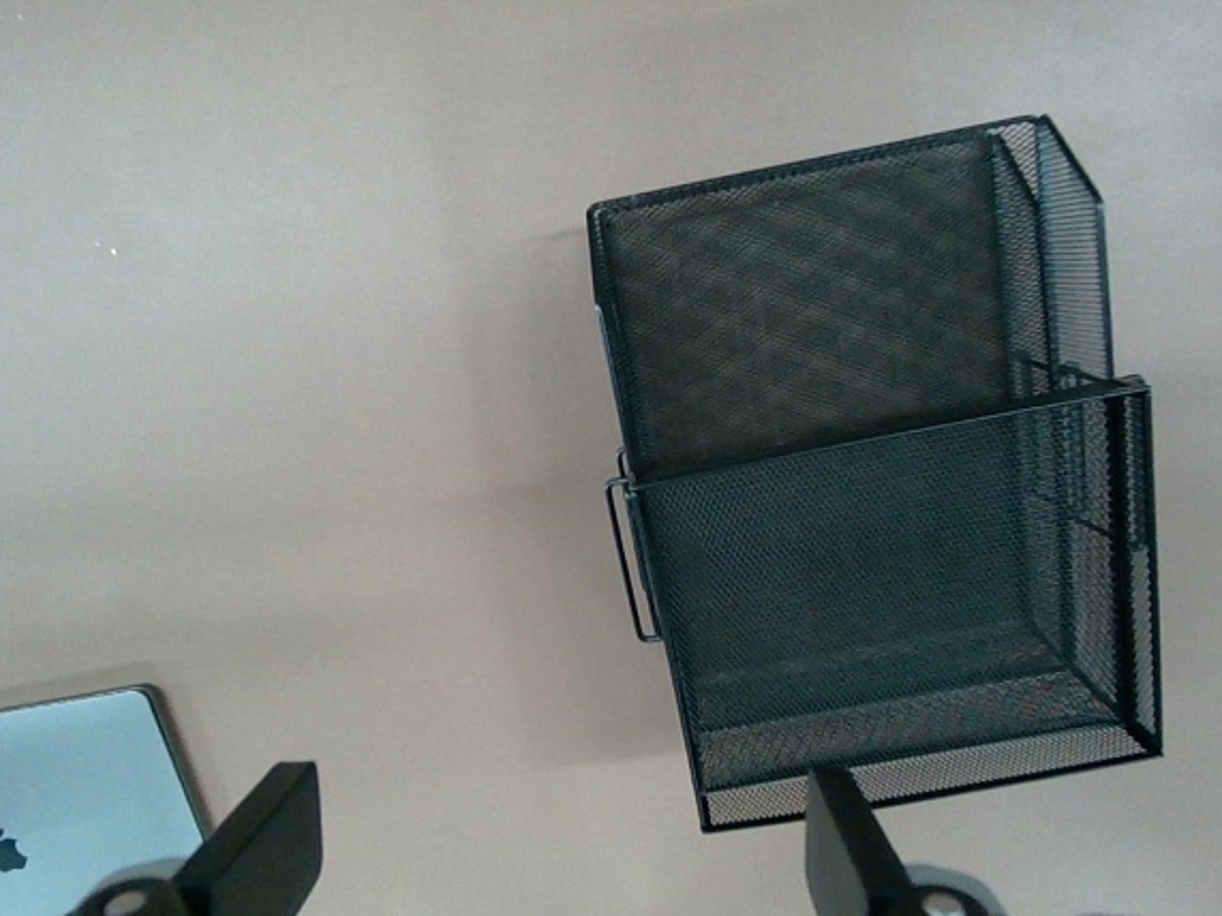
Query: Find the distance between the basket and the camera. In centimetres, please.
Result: 54.7
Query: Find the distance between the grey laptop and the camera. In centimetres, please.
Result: 60.8
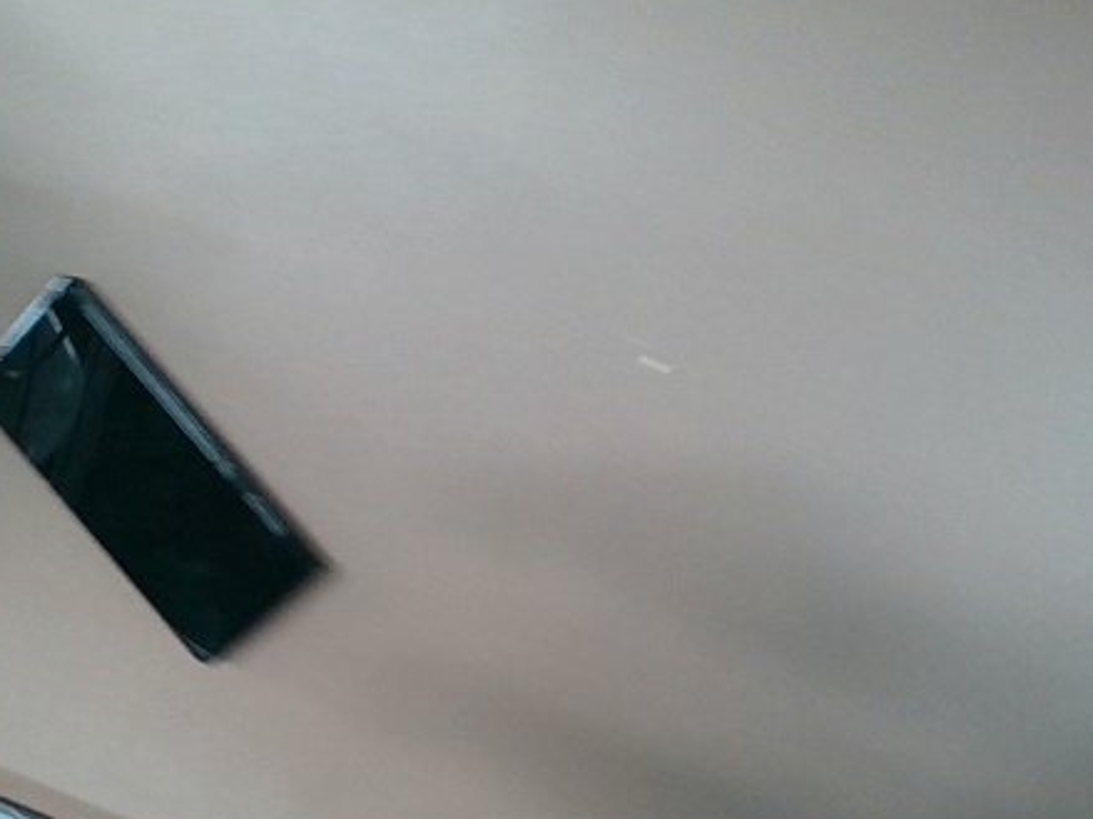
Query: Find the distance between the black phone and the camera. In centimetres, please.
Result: 40.1
